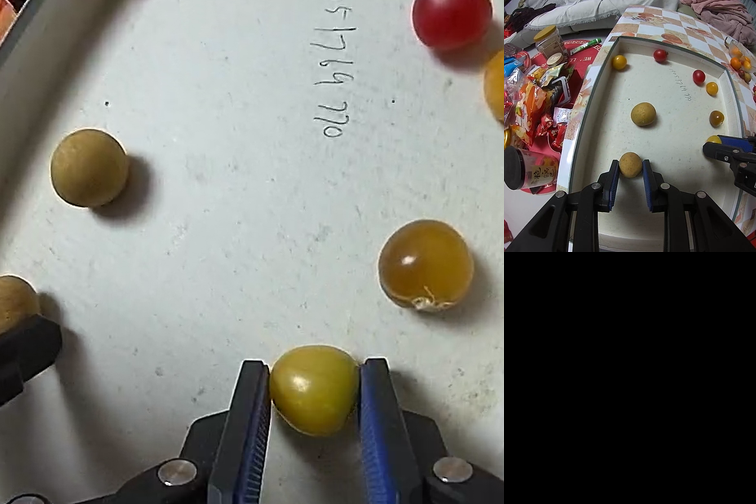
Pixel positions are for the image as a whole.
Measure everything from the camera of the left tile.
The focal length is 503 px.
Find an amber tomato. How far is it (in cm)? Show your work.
Pixel: (424, 265)
Opposite edges: (378, 266), (475, 266)
Apparent span = 475 - 378 = 97 px
Actual span ≈ 2.3 cm
Distance from the camera = focal length * actual span / apparent span = 503 * 2.3 / 97 = 11.9 cm
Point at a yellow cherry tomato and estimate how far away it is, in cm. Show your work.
Pixel: (313, 388)
Opposite edges: (314, 345), (314, 437)
Apparent span = 437 - 345 = 92 px
Actual span ≈ 2.2 cm
Distance from the camera = focal length * actual span / apparent span = 503 * 2.2 / 92 = 12.0 cm
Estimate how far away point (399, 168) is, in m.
0.136
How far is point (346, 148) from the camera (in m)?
0.141
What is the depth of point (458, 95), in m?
0.135
